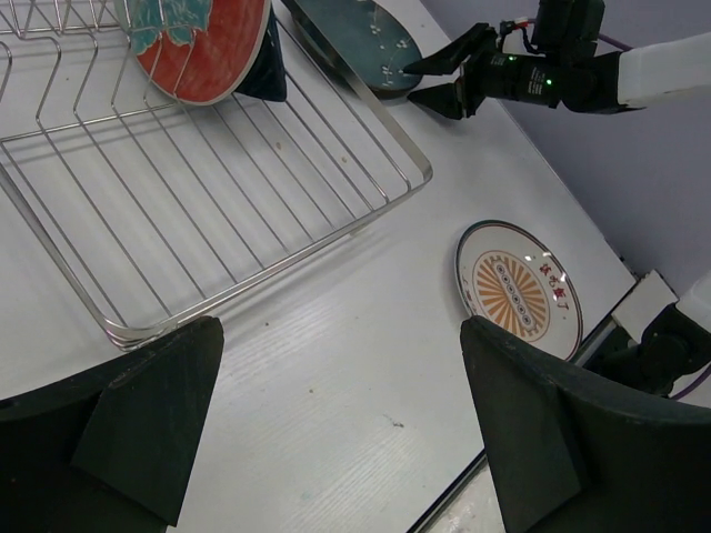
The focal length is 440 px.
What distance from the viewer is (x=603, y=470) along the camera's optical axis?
2.51 inches

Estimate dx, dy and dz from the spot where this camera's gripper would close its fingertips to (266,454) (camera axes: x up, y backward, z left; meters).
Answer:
(-0.124, -0.183, 0.065)

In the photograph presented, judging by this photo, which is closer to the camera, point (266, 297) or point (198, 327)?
point (198, 327)

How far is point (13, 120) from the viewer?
1.173ft

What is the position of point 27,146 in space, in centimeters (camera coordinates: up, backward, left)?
(10.4, -35.3, 27.2)

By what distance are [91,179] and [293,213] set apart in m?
0.18

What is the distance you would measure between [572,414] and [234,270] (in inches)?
13.72

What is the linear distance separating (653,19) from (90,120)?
0.74m

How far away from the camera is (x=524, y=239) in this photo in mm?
580

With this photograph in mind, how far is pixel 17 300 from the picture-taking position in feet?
0.99

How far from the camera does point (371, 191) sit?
512mm

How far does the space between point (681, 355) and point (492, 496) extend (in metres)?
0.25

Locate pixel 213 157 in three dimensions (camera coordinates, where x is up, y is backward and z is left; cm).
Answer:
(11.5, -43.2, 14.4)

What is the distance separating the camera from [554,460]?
0.260 ft

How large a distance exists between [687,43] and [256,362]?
497mm

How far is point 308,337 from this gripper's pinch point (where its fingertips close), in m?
0.25

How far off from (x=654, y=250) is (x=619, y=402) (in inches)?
31.44

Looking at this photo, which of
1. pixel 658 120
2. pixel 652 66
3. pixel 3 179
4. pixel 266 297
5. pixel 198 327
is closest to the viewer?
pixel 198 327

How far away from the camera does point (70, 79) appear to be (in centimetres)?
39.8

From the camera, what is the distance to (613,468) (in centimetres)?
6.1

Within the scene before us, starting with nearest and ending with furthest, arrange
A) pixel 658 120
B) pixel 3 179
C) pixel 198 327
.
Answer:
pixel 198 327, pixel 3 179, pixel 658 120

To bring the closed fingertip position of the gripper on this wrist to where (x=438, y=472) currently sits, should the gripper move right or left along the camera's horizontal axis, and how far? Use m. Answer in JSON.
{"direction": "right", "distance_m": 0.078}

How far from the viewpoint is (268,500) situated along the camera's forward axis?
0.32 meters

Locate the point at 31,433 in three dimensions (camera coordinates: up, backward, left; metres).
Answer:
(-0.023, -0.062, 0.047)

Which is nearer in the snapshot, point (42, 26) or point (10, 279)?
point (10, 279)

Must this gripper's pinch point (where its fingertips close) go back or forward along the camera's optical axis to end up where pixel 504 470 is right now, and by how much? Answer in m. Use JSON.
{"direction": "back", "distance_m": 0.043}
